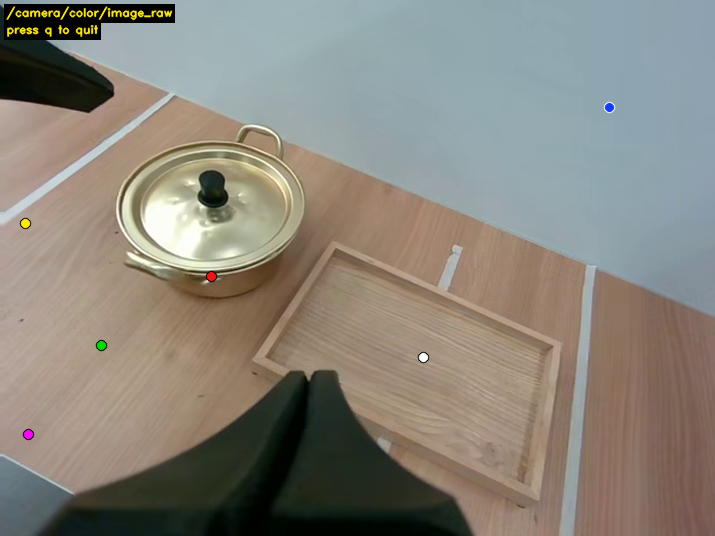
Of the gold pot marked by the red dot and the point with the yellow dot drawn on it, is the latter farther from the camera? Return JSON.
{"answer": true}
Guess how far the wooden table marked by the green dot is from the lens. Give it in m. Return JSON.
{"answer_m": 0.382}
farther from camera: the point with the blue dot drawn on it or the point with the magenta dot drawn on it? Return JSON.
{"answer": "point with the blue dot drawn on it"}
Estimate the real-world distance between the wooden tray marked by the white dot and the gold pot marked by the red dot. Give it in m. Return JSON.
{"answer_m": 0.210}
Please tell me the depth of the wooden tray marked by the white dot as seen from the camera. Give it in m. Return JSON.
{"answer_m": 0.419}
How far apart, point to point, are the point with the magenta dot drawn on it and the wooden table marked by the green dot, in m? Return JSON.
{"answer_m": 0.083}
